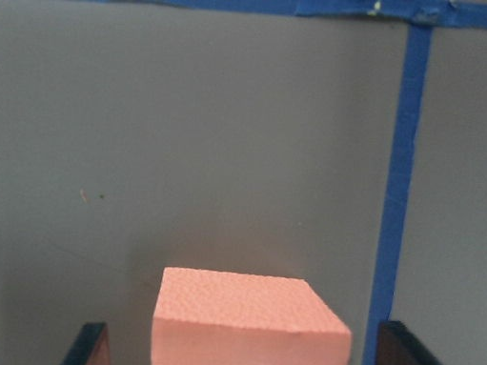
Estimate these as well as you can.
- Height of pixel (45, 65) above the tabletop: 0 mm
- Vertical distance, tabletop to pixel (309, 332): 60 mm
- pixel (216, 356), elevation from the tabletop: 60 mm
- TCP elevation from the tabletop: 33 mm
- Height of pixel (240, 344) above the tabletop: 60 mm
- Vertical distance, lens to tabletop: 184 mm
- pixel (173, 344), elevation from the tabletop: 60 mm
